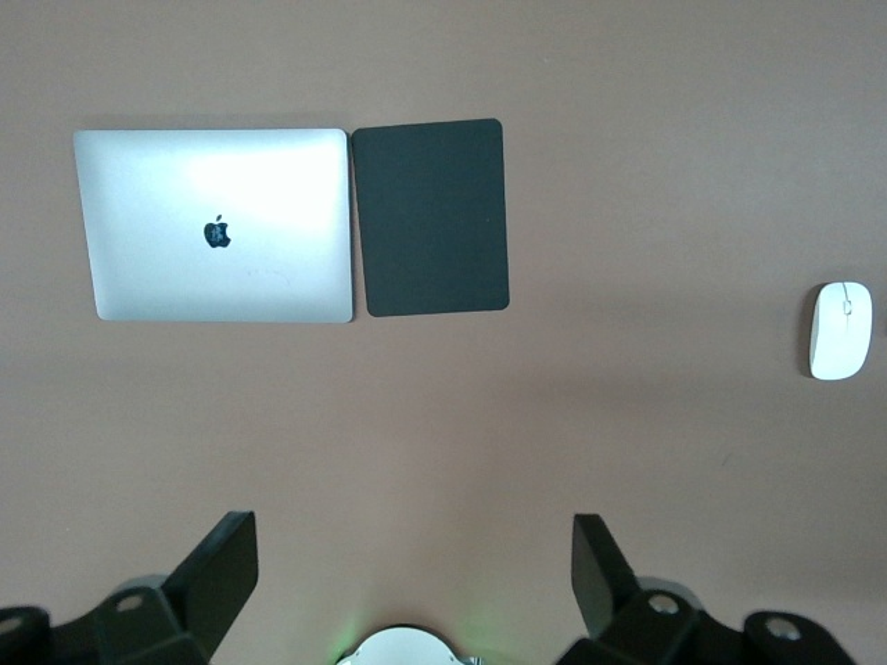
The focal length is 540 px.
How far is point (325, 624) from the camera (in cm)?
71.3
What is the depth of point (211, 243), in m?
0.60
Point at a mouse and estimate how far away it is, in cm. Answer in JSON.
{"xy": [841, 330], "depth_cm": 58.8}
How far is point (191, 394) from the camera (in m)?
0.65
